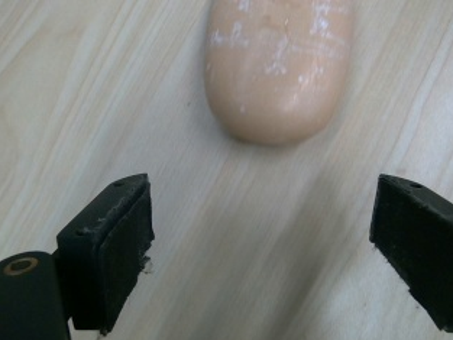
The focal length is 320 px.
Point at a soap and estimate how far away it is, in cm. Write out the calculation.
Location: (278, 68)
Edge pixels: (204, 72), (346, 72)
Size in pixels = 346 − 204 = 142 px
Real size ≈ 5.4 cm
Depth = focal length × real size / size in pixels = 320 × 5.4 / 142 = 12.2 cm
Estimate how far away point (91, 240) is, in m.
0.063
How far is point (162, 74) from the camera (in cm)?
14.6
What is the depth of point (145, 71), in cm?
14.7
